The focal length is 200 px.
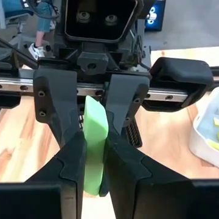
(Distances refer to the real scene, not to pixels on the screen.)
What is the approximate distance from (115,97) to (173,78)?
4.9 cm

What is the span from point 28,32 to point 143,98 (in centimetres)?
259.7

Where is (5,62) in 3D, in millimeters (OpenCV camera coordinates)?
(-73, -33, 129)

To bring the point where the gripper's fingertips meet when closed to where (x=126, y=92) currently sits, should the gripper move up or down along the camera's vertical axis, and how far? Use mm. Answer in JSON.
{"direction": "up", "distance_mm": 30}

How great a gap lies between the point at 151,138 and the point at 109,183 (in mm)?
388

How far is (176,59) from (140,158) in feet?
0.36

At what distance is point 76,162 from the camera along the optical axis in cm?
6.9

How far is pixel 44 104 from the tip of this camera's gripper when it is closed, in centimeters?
5.8

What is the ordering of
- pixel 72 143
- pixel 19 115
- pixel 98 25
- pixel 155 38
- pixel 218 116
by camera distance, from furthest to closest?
1. pixel 155 38
2. pixel 19 115
3. pixel 218 116
4. pixel 98 25
5. pixel 72 143

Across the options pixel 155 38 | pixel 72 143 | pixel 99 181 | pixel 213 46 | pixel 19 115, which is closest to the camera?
pixel 72 143

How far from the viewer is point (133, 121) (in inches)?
17.94

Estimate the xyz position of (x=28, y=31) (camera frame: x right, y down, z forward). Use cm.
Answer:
(-101.1, -97.2, 234.1)

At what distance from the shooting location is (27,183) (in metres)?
0.03

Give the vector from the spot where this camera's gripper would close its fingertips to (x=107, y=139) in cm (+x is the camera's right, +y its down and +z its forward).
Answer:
(0.6, -0.4, -1.5)

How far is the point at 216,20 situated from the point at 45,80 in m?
2.63

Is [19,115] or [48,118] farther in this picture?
[19,115]

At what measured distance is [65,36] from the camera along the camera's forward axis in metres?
0.15

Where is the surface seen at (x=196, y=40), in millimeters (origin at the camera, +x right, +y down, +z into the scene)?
(849, -682, 2095)

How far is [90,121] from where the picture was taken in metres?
0.09

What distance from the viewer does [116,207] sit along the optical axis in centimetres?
8.3

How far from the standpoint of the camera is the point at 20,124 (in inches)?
20.41

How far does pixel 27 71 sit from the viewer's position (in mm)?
155

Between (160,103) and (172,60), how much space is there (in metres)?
0.05

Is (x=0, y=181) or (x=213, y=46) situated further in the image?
(x=213, y=46)

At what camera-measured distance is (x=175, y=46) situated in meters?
2.07

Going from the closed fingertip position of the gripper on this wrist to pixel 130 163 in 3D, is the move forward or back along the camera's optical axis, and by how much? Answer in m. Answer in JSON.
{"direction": "back", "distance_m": 0.039}

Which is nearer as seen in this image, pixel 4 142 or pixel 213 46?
pixel 4 142
